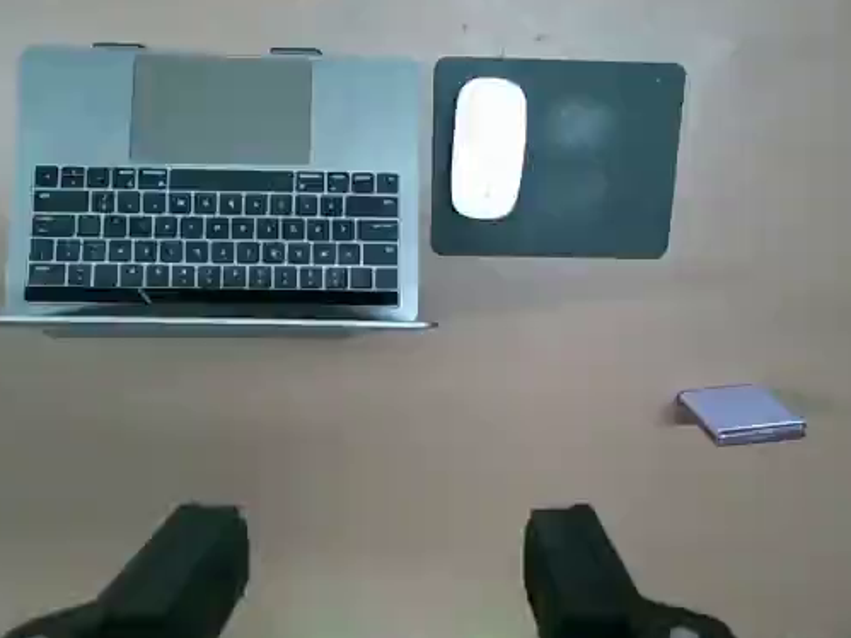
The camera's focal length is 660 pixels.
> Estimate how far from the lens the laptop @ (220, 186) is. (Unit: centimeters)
49.8 cm
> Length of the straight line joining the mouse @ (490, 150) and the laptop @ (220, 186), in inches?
8.3 in
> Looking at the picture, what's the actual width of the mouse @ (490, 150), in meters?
0.058 m
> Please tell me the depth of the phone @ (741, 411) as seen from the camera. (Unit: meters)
0.562 m
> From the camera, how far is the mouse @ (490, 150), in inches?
20.9 in
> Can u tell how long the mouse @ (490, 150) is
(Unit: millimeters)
113 mm
